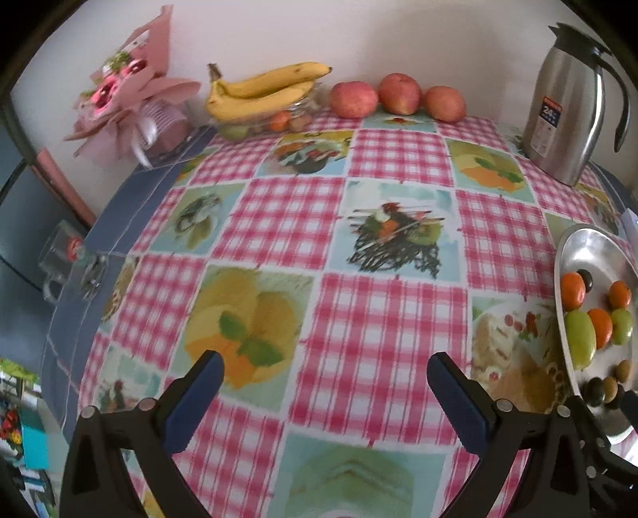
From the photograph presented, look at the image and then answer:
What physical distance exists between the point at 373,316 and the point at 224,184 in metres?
0.26

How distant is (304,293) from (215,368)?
11.7 cm

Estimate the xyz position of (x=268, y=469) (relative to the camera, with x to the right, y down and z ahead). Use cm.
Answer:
(-4.0, 13.6, 13.5)

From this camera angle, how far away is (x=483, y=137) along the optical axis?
28.0 centimetres

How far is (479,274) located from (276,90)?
406mm

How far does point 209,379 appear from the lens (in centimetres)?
8.7

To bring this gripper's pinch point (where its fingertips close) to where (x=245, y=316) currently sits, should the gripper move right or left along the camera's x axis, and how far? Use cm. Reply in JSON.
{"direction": "left", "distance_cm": 6.7}

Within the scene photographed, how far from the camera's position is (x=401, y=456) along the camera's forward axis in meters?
0.13

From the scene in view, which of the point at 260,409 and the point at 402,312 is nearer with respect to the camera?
the point at 260,409

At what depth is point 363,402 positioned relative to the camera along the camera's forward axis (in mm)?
153

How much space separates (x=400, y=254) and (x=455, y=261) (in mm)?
50

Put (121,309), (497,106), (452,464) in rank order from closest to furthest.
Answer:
(452,464) < (121,309) < (497,106)

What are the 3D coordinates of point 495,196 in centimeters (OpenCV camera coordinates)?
(19.9, -9.8, 21.9)

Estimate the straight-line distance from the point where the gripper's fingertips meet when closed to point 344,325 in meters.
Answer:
0.06

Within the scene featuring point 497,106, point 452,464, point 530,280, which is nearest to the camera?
point 452,464

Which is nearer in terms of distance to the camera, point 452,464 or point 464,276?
point 452,464

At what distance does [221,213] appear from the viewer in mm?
270

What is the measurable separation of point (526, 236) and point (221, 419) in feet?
1.09

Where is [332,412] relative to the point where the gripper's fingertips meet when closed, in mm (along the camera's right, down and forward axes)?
(7, 57, 22)

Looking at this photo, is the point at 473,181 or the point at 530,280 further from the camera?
the point at 473,181

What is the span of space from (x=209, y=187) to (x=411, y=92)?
0.35 m

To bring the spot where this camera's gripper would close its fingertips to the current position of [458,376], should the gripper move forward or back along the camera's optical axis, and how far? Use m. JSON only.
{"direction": "back", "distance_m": 0.053}

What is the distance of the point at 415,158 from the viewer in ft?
0.86

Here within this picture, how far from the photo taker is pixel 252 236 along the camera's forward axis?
9.54 inches

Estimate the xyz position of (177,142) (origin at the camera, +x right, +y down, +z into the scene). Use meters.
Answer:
(-0.320, -0.303, 0.401)

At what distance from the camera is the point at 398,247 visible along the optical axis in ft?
0.68

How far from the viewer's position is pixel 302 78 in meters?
0.30
